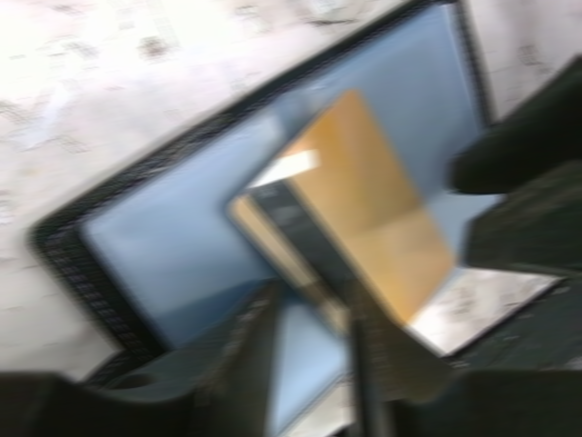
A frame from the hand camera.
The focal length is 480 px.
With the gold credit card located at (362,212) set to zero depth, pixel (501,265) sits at -2.6cm.
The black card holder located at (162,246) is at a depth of 13.3cm.
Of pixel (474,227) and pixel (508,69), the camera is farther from pixel (508,69).
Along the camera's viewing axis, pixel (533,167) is 15.0cm out.
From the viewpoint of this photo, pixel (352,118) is 15.2cm away.
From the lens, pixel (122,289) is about 13.0cm away.
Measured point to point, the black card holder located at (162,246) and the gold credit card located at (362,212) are 6.4cm apart.
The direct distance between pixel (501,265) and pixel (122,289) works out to 10.4cm.
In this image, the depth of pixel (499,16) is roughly 19.1cm.
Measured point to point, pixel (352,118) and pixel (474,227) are 5.1cm apart.
